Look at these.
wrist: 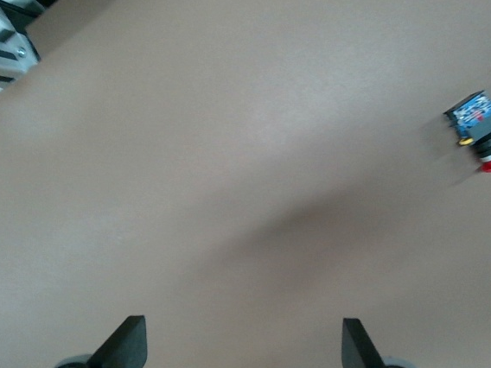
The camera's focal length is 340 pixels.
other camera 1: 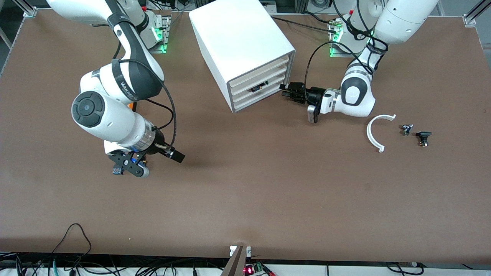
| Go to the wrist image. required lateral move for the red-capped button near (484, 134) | right |
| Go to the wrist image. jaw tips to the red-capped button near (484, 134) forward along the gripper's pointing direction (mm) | 177 |
